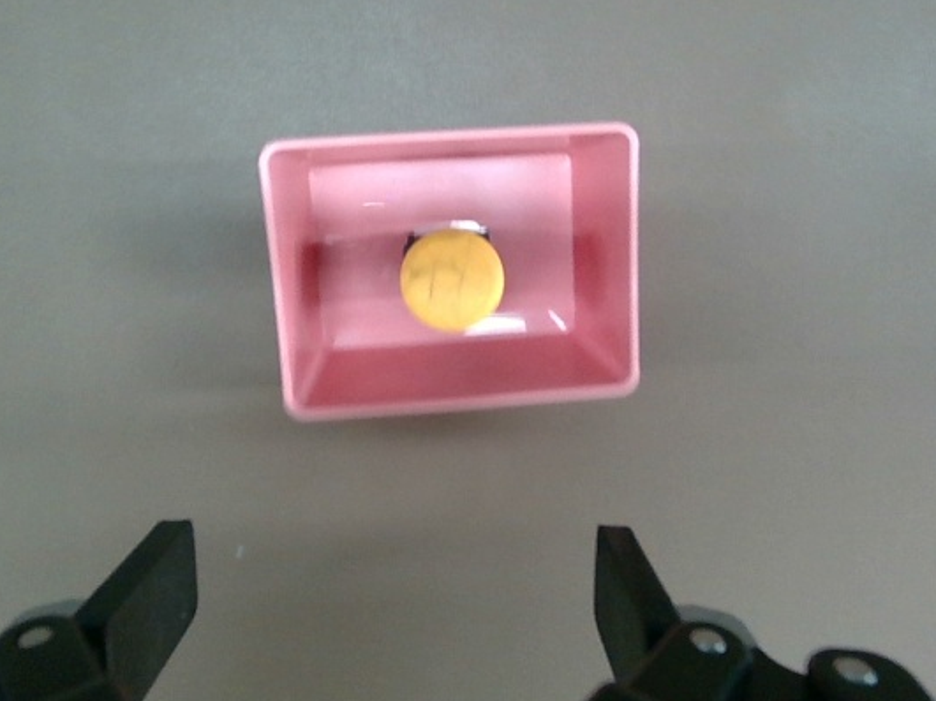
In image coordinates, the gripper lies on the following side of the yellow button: left.
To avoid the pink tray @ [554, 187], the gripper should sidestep left.
